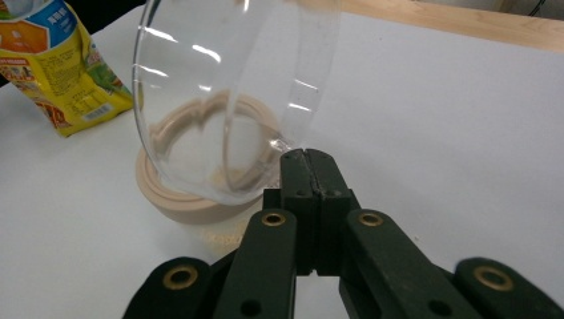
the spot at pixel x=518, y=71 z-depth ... 25.9 centimetres
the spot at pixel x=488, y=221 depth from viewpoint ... 18.7 centimetres
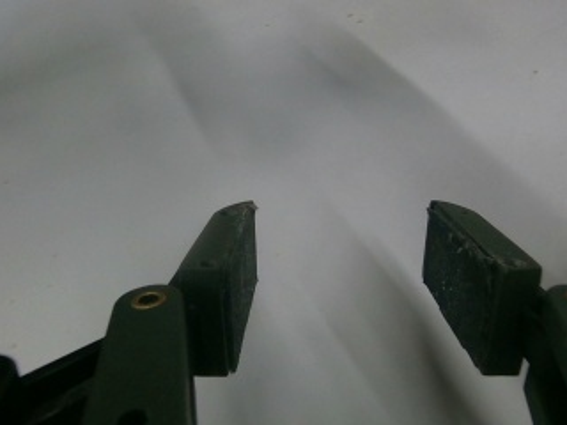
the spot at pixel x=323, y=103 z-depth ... 18.2 centimetres
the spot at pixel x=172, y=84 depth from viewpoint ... 22.2 centimetres
